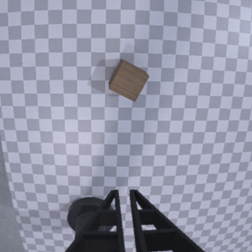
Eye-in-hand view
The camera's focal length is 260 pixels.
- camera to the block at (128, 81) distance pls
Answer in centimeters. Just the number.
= 34.5
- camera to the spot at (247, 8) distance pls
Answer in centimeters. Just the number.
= 35.5
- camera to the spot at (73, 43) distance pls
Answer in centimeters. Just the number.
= 35.9
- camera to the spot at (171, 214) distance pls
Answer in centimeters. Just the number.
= 49.4
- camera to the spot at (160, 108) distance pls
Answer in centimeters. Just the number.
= 40.8
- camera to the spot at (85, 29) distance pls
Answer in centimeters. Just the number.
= 35.3
